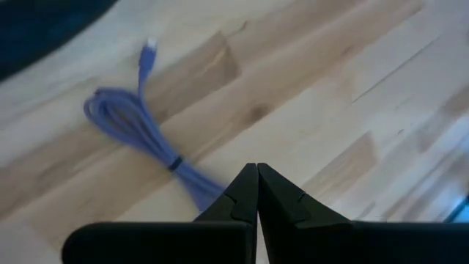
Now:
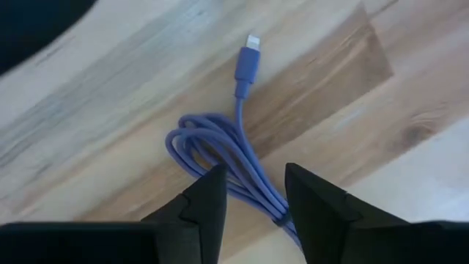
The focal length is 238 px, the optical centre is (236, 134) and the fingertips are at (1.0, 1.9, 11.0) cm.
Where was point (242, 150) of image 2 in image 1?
[145, 115]
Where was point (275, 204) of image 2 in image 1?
[167, 154]
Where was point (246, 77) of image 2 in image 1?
[146, 65]
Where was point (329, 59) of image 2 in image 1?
[201, 60]
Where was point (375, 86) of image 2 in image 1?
[231, 81]
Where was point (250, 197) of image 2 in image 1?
[150, 150]
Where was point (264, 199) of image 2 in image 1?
[160, 151]
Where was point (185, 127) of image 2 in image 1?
[100, 96]
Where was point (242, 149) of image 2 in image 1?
[145, 114]
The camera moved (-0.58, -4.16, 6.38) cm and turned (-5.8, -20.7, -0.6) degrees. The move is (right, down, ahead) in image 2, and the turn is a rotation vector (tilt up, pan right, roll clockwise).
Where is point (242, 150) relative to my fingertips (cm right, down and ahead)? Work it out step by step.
In image 1: (145, 115)
Lens distortion: small
Without the rotation = (145, 115) rotated by (5.8, 20.7, 0.6) degrees = (235, 92)
Disparity in y = 92 - 150 = -58 px
Pixels from centre = 92 - 134 = -42 px
Depth = (focal length * move down - pixels from centre * move ahead) / disparity = (238 * (-4.16) - (-42) * 6.38) / (-58) = (-990.08 - (-267.96)) / (-58) = -722.12 / (-58) = 12.5 cm
Right of the camera = (x - centre x) * depth / focal length = (242 - 236) * 12.5 / 238 = 0.3 cm
Down from the camera = (y - centre y) * depth / focal length = (150 - 134) * 12.5 / 238 = 0.8 cm
From the fingertips = (right, down, depth) - fingertips = (0.3, 0.8, 12.5) - (1.0, 1.9, 11.0) = (-0.7, -1.1, 1.5) cm
Between the fingers? no
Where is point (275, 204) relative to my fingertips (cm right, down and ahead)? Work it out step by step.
In image 1: (167, 154)
Lens distortion: small
Without the rotation = (167, 154) rotated by (5.8, 20.7, 0.6) degrees = (255, 129)
Disparity in y = 129 - 204 = -75 px
Pixels from centre = 129 - 134 = -5 px
Depth = (focal length * move down - pixels from centre * move ahead) / disparity = (238 * (-4.16) - (-5) * 6.38) / (-75) = (-990.08 - (-31.9)) / (-75) = -958.18 / (-75) = 12.8 cm
Right of the camera = (x - centre x) * depth / focal length = (275 - 236) * 12.8 / 238 = 2.1 cm
Down from the camera = (y - centre y) * depth / focal length = (204 - 134) * 12.8 / 238 = 3.8 cm
From the fingertips = (right, down, depth) - fingertips = (2.1, 3.8, 12.8) - (1.0, 1.9, 11.0) = (1.1, 1.9, 1.8) cm
Between the fingers? no
